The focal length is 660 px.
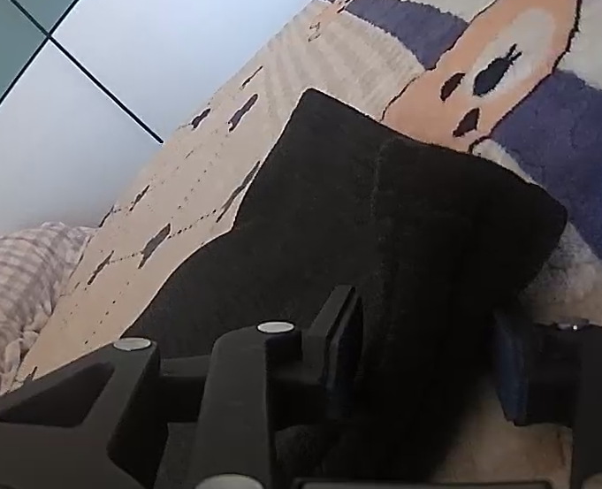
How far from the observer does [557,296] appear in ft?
0.462

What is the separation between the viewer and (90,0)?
159.9cm

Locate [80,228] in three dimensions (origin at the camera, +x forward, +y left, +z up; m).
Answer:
(1.355, 0.471, 0.022)

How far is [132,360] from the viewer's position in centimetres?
9.1

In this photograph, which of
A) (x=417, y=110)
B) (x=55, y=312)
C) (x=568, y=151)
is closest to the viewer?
(x=568, y=151)

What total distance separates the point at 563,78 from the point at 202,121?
0.997 meters

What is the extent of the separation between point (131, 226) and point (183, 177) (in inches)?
5.27

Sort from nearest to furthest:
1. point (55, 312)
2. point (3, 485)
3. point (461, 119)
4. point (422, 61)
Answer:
point (3, 485) < point (461, 119) < point (422, 61) < point (55, 312)

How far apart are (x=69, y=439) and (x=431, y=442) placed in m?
0.081

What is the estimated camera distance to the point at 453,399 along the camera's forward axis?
131 millimetres

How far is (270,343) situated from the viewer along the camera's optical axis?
0.097m

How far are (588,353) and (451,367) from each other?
0.162ft

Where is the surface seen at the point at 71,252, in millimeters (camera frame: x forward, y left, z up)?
(1286, 468, -28)

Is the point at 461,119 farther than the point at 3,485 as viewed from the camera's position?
Yes

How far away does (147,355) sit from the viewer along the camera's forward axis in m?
0.093

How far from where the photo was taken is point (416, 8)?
44.9cm

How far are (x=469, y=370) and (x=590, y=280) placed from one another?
3.3cm

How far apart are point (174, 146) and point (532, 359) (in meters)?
1.213

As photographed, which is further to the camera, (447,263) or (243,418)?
(447,263)

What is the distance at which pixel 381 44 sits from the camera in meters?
0.466

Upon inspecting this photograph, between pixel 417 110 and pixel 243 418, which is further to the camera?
pixel 417 110

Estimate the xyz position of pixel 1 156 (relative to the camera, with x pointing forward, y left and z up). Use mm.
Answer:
(1777, 885, 223)

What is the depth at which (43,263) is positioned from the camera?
1.225 metres
